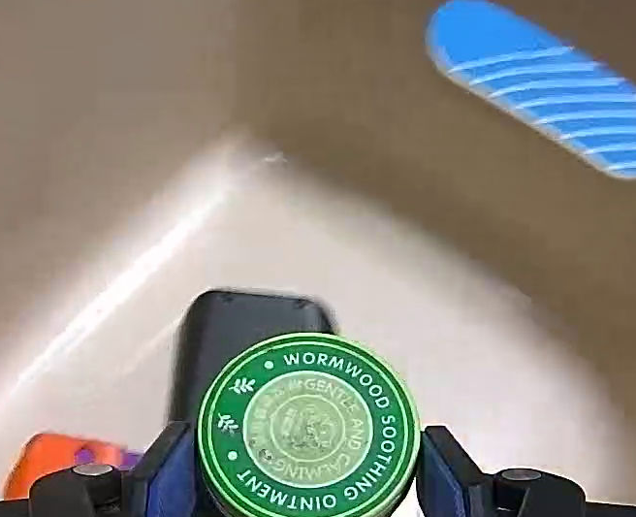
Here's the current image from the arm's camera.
Please verify whether the lens is less than 50 mm from the green ointment tin at (308,445). Reply YES or NO.
=> NO.
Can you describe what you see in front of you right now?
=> My gripper is holding a round green tin at the bottom of the view, with a black object behind it and part of an orange and purple item at the lower left. A blue object with pale curved stripes is at the upper right. The surfaces around them are plain white and brownish-beige.
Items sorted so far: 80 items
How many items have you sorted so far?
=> 80 items
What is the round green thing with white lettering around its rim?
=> It is a tin of wormwood soothing ointment.
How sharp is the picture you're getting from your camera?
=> It is somewhat soft and blurry, though the large lettering can still be read.
Between the green ointment tin at (308,445) and the point at (384,285), how far is it? A rough figure will do.
=> It comes to 123 mm.
